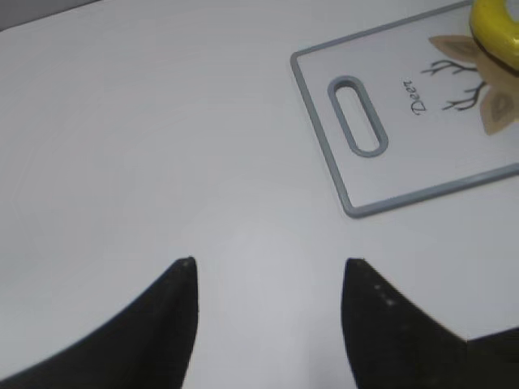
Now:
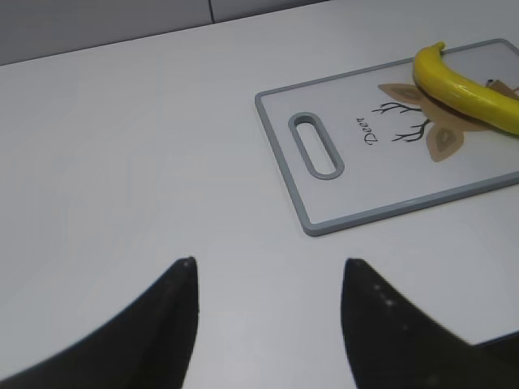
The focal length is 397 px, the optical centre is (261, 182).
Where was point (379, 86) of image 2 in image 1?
[429, 39]
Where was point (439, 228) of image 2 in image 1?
[487, 211]
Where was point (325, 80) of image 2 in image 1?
[369, 33]
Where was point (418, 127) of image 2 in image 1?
[472, 92]
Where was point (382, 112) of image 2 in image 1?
[432, 73]
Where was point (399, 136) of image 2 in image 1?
[450, 103]
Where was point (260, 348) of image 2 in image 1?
[304, 332]
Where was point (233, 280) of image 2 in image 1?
[276, 264]
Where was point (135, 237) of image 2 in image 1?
[180, 219]
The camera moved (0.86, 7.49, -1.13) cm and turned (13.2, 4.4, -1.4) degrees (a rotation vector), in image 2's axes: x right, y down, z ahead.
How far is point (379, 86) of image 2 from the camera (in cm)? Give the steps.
Match in image 1: (429, 39)
Lens distortion: small
Without the rotation = (429, 39) rotated by (-13.2, -4.4, 1.4) degrees = (389, 142)
Shift in y = 142 - 86 = 56 px
Pixels from centre = 142 - 182 = -40 px
Depth = (focal length × move down - pixels from centre × move ahead) / shift = (397 × 7.49 - (-40) × (-1.13)) / 56 = (2973.53 - 45.2) / 56 = 2928.33 / 56 = 52.3 cm
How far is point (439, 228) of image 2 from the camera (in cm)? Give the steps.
Match in image 1: (487, 211)
Lens distortion: small
Without the rotation = (487, 211) rotated by (-13.2, -4.4, 1.4) degrees = (455, 308)
Shift in y = 308 - 228 = 80 px
Pixels from centre = 308 - 182 = 126 px
Depth = (focal length × move down - pixels from centre × move ahead) / shift = (397 × 7.49 - 126 × (-1.13)) / 80 = (2973.53 - (-142.38)) / 80 = 3115.91 / 80 = 38.9 cm
